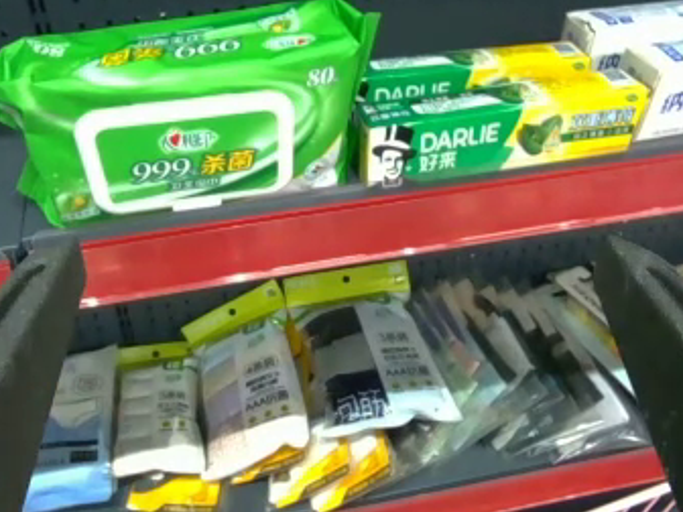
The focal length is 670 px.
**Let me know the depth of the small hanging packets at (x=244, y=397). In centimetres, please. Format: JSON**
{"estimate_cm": 80.4}

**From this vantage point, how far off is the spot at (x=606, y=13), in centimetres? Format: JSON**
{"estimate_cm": 50.1}

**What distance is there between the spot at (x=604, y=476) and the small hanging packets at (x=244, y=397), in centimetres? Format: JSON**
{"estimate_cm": 59.0}

